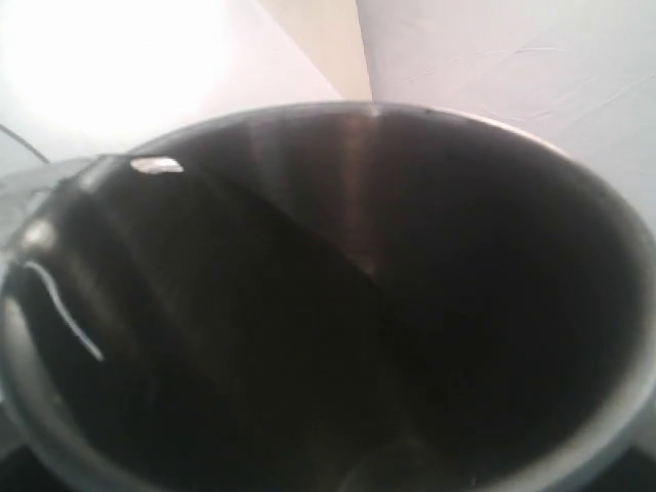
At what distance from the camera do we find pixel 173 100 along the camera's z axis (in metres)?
0.522

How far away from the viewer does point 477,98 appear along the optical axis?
3.365 ft

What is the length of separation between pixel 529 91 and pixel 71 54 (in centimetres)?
78.9

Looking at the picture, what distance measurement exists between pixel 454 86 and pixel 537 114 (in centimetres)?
24.0

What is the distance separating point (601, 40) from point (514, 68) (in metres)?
0.156

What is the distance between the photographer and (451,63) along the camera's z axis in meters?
1.150

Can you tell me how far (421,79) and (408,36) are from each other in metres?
0.221

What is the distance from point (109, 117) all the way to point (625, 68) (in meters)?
0.801

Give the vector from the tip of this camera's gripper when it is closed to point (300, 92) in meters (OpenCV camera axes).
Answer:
(-0.045, -0.250, 0.723)

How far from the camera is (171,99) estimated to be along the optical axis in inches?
20.41

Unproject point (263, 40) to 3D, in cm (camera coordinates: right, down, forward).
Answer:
(-10.1, -29.3, 81.7)

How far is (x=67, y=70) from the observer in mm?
411

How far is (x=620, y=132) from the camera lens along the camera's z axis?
0.779 meters

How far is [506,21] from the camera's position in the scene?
43.08 inches

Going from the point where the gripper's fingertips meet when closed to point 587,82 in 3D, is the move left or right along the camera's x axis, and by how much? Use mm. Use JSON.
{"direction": "right", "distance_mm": 442}

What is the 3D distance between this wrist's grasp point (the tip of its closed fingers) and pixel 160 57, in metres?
0.502

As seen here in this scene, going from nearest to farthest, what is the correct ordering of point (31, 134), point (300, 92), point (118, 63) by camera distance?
point (31, 134) → point (118, 63) → point (300, 92)

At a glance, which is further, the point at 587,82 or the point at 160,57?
the point at 587,82

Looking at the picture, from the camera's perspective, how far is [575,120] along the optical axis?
0.843 meters

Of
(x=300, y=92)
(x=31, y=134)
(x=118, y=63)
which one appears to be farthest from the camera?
(x=300, y=92)

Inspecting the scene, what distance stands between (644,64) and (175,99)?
0.737m

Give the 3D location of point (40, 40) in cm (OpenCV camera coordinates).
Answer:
(-22.6, -14.4, 40.2)

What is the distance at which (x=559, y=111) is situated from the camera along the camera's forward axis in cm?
87.5

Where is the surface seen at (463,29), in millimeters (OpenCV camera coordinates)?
(320, -452, 1188)

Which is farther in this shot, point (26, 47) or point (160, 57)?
point (160, 57)

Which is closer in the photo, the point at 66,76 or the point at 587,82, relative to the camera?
the point at 66,76
